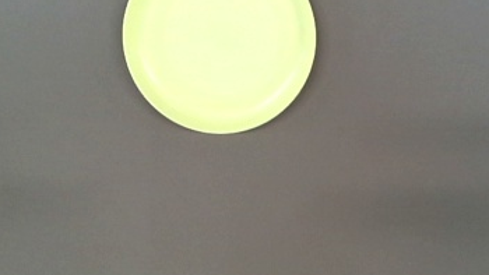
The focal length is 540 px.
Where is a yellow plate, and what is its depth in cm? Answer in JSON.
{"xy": [220, 36], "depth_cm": 52.3}
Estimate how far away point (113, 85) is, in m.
0.54
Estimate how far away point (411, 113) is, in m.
0.54
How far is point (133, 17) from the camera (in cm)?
51.5
